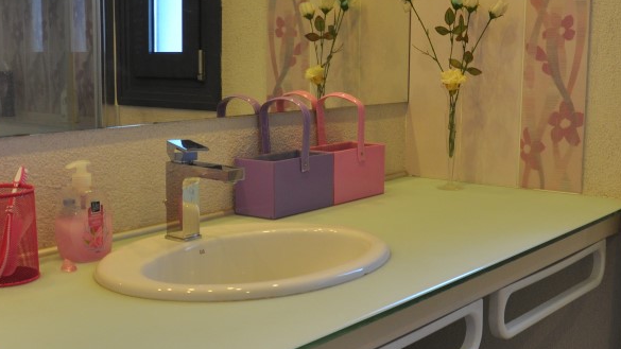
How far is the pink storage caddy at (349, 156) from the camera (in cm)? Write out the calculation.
Edges: (329, 93), (367, 197)
True size ≈ 26.4 cm
Size in the image = √((367 − 329)² + (197 − 93)²) = 111 px
Focal length ≈ 860 px
Depth = focal length × true size / size in the image = 860 × 26.4 / 111 = 204.5 cm
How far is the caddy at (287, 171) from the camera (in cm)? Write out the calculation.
Edges: (283, 96), (283, 218)
True size ≈ 26.5 cm
Size in the image = 218 − 96 = 122 px
Depth = focal length × true size / size in the image = 860 × 26.5 / 122 = 186.8 cm
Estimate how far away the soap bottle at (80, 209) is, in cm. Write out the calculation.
Edges: (75, 161), (75, 271)
True size ≈ 18.6 cm
Size in the image = 271 − 161 = 110 px
Depth = focal length × true size / size in the image = 860 × 18.6 / 110 = 145.4 cm
